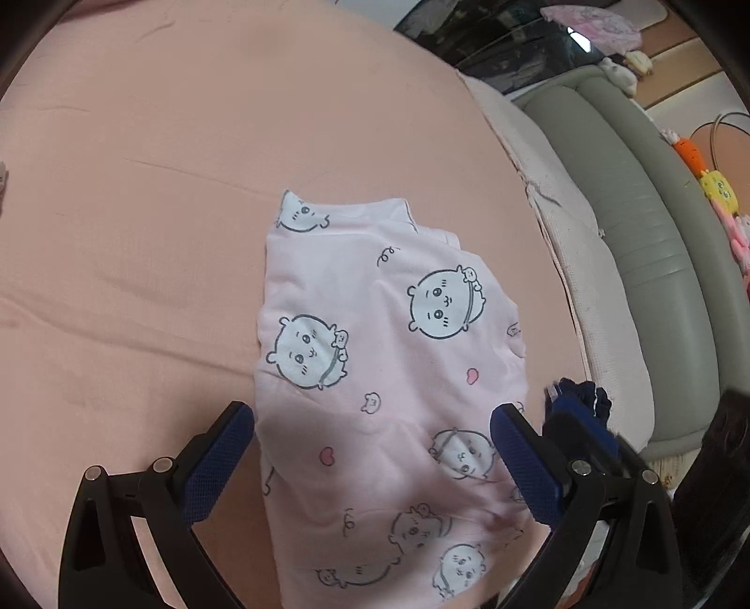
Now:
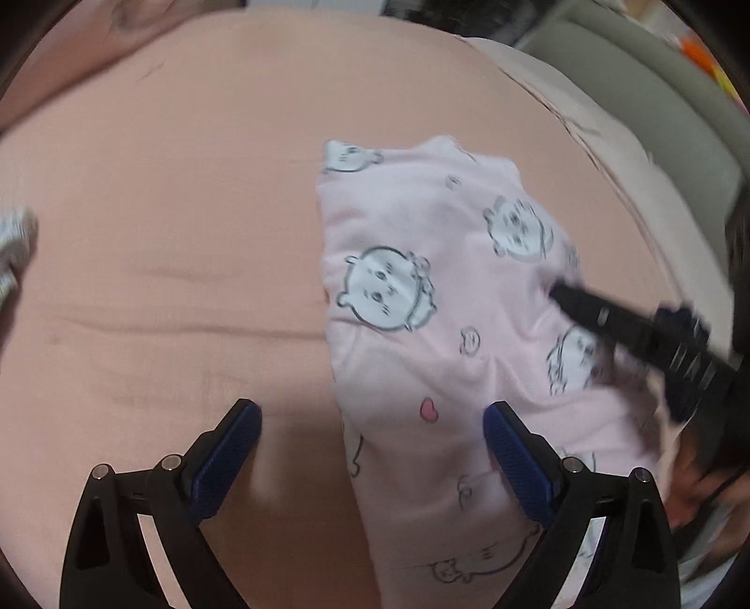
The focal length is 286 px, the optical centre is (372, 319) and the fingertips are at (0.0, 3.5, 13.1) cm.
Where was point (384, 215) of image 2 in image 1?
[317, 285]
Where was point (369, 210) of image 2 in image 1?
[305, 277]
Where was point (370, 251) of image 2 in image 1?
[300, 316]
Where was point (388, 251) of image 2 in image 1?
[314, 320]
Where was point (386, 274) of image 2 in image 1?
[311, 338]
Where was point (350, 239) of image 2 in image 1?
[285, 302]
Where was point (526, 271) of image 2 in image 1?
[436, 347]
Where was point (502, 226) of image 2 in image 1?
[424, 301]
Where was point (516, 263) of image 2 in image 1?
[427, 339]
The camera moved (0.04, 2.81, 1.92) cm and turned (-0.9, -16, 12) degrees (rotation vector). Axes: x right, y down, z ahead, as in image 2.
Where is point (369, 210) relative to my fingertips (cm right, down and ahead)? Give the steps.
Match in image 1: (305, 277)
Lens distortion: too large to triangulate
Depth by eye ≈ 14.6 cm
Right of the camera ≈ -0.2 cm
Down from the camera ≈ -5.9 cm
From the fingertips = (right, down, depth) - fingertips = (-0.2, -5.9, 14.6) - (0.0, 3.5, 13.1) = (-0.2, -9.4, 1.5) cm
Would closing now pinch that exact spot? no
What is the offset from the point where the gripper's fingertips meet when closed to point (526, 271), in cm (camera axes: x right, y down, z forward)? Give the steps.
Match in image 1: (436, 347)
Lens distortion: too large to triangulate
Depth by eye ≈ 16.2 cm
Right of the camera ≈ 9.9 cm
Down from the camera ≈ -3.0 cm
From the fingertips = (right, down, depth) - fingertips = (9.9, -3.0, 16.2) - (0.0, 3.5, 13.1) = (9.9, -6.5, 3.1) cm
Would closing now pinch that exact spot? no
